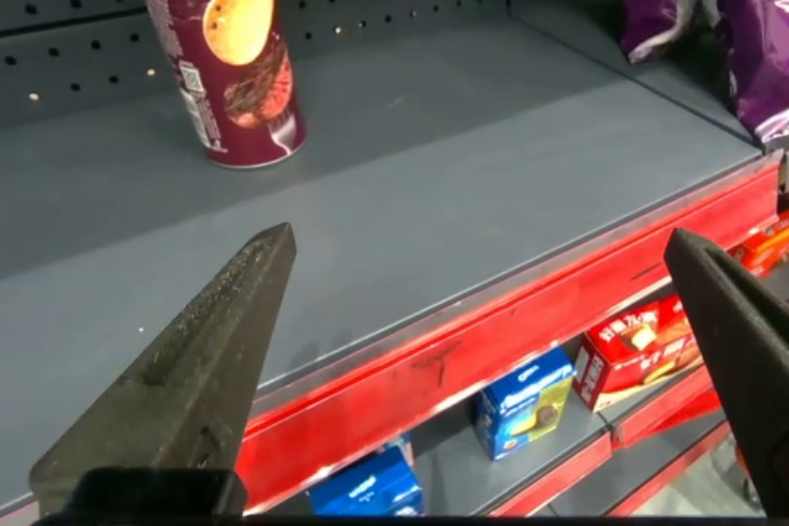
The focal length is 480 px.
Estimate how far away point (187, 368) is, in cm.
8.1
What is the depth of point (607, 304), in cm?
26.2
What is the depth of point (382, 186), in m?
0.277
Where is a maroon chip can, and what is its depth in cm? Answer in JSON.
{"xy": [224, 44], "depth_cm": 23.0}
